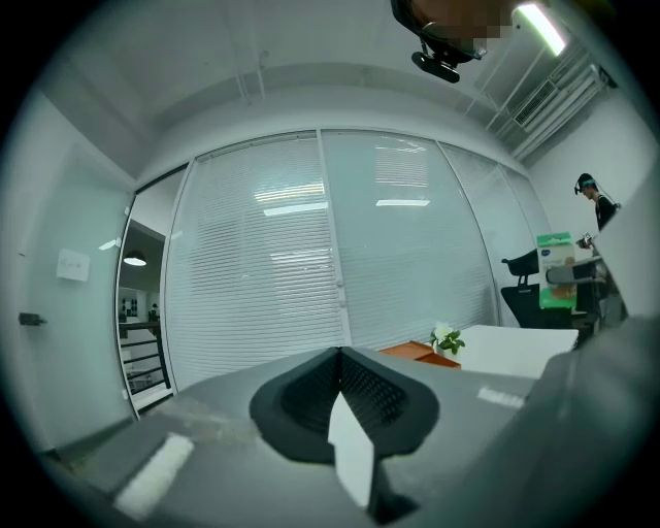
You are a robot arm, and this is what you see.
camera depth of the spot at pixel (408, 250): 31 inches
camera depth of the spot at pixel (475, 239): 33 inches
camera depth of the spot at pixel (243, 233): 31 inches
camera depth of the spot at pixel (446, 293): 30 inches
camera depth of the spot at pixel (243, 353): 25 inches
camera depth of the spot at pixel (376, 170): 36 inches
